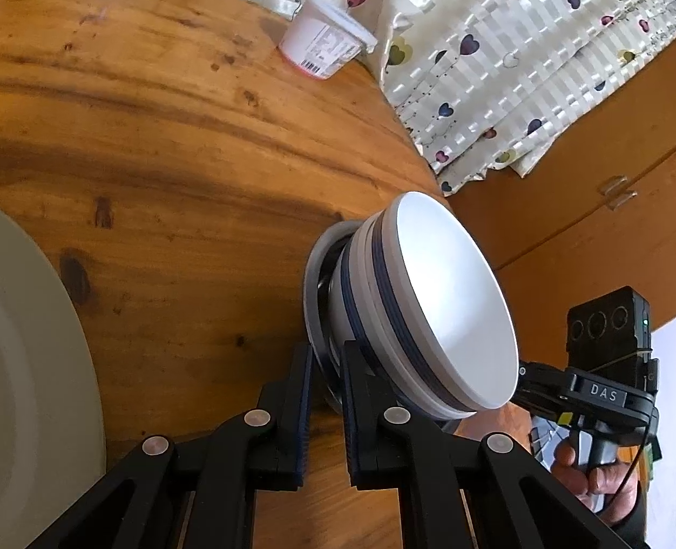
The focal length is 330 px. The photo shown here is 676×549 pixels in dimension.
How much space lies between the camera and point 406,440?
2.80 inches

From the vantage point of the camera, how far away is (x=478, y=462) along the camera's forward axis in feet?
0.213

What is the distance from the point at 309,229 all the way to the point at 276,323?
8.2 centimetres

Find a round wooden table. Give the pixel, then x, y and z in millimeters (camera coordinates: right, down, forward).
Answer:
(153, 133), at (-117, -90, 174)

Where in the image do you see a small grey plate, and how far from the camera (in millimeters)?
(318, 284), 141 millimeters

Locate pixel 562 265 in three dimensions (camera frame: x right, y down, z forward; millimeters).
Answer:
(675, -22, 831)

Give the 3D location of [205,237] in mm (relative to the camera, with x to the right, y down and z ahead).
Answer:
(-72, -20, 171)

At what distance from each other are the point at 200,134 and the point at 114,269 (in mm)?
121

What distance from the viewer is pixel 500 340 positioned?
147mm

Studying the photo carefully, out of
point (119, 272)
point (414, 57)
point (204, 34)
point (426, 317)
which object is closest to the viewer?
point (426, 317)

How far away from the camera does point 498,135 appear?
0.858m

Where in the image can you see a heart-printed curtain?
[516, 29]

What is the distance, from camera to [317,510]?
0.137 m

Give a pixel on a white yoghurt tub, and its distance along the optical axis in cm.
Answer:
[325, 40], 33.0 cm

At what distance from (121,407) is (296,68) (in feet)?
1.340

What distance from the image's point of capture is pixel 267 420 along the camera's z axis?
76mm

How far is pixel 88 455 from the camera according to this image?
2.61 inches

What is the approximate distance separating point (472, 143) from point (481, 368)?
97.9cm

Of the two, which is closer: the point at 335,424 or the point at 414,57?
the point at 335,424

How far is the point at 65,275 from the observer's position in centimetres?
10.9

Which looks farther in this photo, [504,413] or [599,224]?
[599,224]
